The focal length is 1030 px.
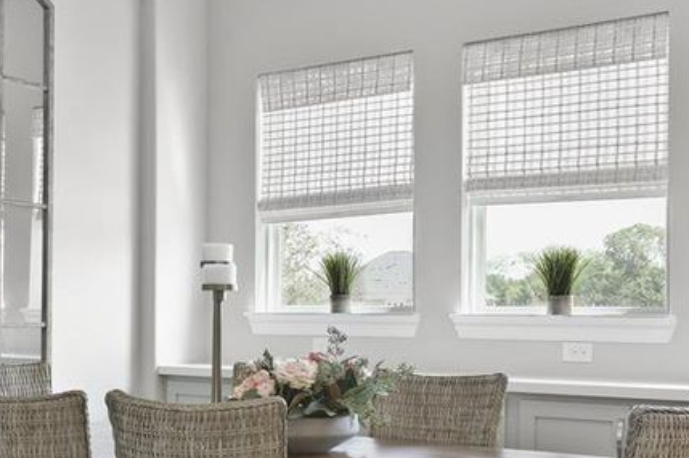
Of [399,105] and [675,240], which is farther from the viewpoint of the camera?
[399,105]

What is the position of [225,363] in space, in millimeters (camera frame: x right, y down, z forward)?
(-610, 691, 5202)

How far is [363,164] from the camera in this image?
508 cm

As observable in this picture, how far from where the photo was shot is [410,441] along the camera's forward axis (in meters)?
3.56

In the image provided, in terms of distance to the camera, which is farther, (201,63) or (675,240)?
(201,63)

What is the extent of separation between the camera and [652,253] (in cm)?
432

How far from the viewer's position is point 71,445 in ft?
8.61

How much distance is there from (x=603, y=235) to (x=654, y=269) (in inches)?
10.6

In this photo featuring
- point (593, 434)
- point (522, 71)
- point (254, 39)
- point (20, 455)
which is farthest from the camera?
point (254, 39)

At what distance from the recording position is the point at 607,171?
4.40m

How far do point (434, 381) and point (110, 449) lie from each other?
1158 mm

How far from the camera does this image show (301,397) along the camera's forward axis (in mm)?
3057

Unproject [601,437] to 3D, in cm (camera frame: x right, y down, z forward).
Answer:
(96, 78, 382)

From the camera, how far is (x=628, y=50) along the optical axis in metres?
4.38

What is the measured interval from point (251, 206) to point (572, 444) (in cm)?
224

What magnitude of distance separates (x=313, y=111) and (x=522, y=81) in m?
1.13

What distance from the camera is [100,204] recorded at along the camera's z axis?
4.93m

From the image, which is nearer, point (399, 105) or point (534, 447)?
point (534, 447)

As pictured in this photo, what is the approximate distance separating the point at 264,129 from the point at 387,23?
86cm

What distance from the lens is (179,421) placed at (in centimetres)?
229

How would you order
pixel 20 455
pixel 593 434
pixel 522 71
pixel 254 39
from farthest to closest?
pixel 254 39
pixel 522 71
pixel 593 434
pixel 20 455

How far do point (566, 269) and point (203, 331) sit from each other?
2.02 metres

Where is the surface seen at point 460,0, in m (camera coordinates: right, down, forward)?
(0.53, -1.04, 4.83)
